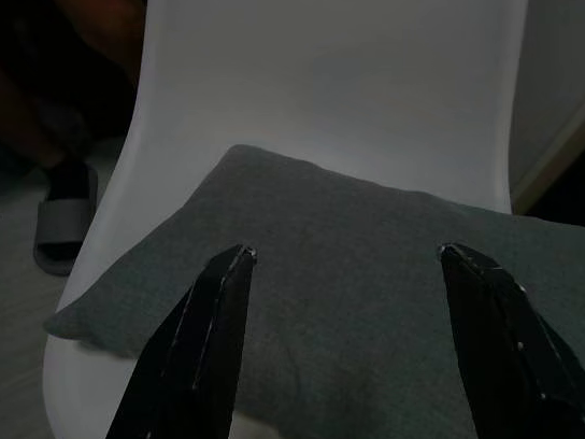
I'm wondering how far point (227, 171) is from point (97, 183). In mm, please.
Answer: ~653 mm
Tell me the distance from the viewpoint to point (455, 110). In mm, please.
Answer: ~467 mm
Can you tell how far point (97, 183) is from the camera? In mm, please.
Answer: ~982 mm
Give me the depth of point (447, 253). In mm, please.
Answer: ~107 mm
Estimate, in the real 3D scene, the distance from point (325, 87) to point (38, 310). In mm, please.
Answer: ~715 mm
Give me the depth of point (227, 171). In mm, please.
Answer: ~439 mm
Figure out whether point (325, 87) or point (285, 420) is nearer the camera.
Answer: Point (285, 420)
